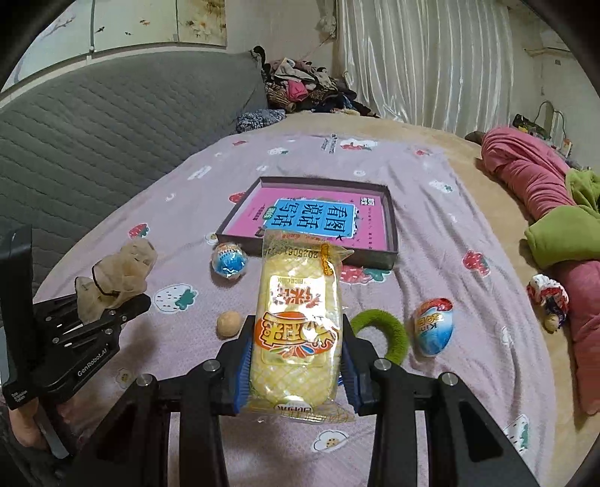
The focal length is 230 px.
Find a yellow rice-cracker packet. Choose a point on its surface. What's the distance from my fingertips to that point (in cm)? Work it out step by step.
Where the fingertips would meet: at (299, 325), depth ≈ 12.9 cm
Yellow rice-cracker packet: at (298, 318), depth ≈ 9.9 cm
Ahead = object depth − fingertip depth = 9.9 − 12.9 = -3.0 cm
Right of the fingertips ≈ -0.1 cm
Down from the fingertips ≈ -1.2 cm
Distance = √(ahead² + right² + down²) = √((-3.0)² + (-0.1)² + (-1.2)²) = 3.2 cm
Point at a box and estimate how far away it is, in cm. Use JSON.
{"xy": [375, 259], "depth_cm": 33.9}
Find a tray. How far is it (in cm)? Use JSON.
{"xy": [390, 225], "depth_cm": 40.2}
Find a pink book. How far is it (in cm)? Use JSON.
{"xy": [296, 202], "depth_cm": 49.0}
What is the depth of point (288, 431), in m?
0.179
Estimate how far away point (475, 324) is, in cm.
24.1
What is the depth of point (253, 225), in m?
0.442
